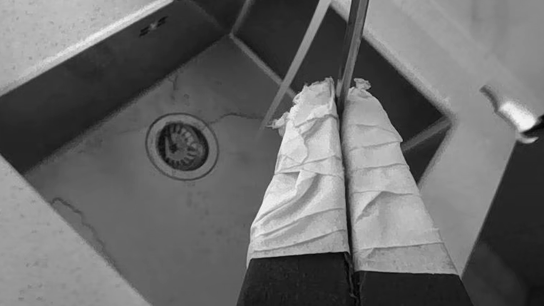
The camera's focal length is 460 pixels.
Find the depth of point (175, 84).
In camera coordinates, point (175, 84) has a depth of 829 mm.
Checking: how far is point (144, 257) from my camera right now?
Seen from the camera, point (144, 257) lies at a depth of 688 mm.
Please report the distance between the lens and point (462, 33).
The estimated depth of point (462, 33) from the camera is 772 mm.
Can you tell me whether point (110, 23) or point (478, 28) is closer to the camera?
Of the two, point (110, 23) and point (478, 28), the one nearest the camera is point (110, 23).
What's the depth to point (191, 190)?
Point (191, 190) appears at a camera distance of 761 mm.
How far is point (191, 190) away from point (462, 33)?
Measured point to point, point (191, 190) and point (462, 33) are 528 mm apart.
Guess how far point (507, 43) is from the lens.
In camera coordinates, point (507, 43) has a depth of 739 mm.
